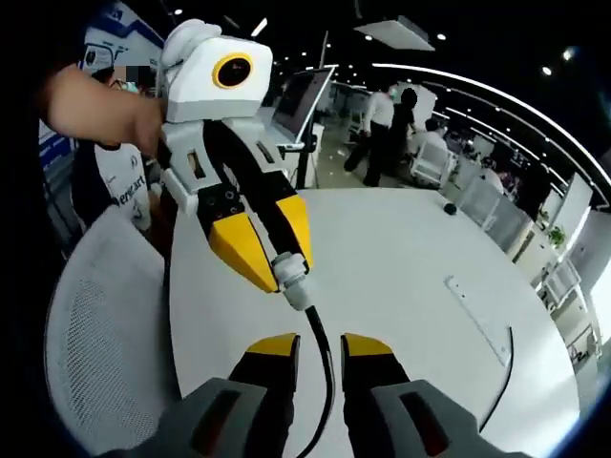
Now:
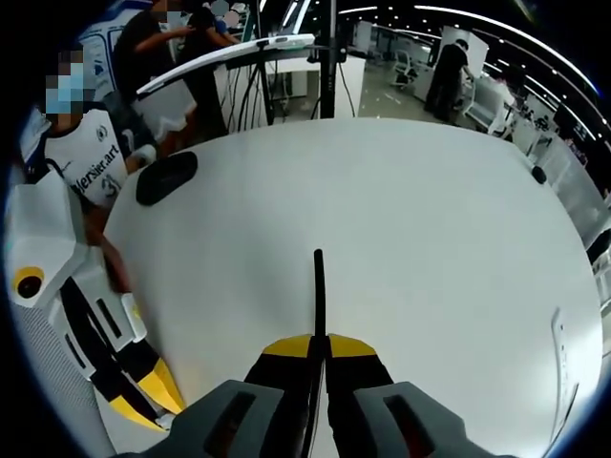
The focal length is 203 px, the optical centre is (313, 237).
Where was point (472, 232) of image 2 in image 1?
[383, 240]
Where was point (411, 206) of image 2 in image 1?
[352, 231]
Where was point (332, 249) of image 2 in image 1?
[321, 245]
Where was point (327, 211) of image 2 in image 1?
[317, 232]
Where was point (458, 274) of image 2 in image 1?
[375, 255]
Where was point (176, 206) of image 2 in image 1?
hidden
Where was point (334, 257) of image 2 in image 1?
[322, 247]
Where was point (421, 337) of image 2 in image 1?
[361, 273]
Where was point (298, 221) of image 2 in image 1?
hidden
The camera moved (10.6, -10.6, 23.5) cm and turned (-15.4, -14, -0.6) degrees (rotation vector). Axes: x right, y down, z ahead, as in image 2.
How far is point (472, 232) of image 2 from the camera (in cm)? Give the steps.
In image 1: (383, 240)
Lens distortion: too large to triangulate
Estimated depth ~ 18.1 cm
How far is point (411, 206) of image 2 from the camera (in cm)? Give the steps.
In image 1: (352, 231)
Lens distortion: too large to triangulate
Estimated depth ~ 19.8 cm
